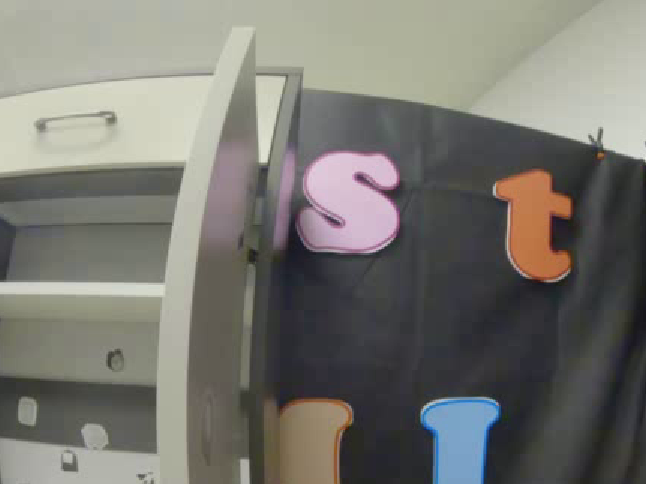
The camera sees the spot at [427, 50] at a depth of 6.8 feet.
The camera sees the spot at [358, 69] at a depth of 7.5 feet.
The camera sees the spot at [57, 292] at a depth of 1.7 feet.
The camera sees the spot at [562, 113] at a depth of 5.3 feet.
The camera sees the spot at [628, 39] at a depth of 4.4 feet.
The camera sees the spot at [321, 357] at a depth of 2.9 feet.
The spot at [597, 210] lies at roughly 3.3 feet from the camera.
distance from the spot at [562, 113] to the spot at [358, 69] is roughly 3.5 feet
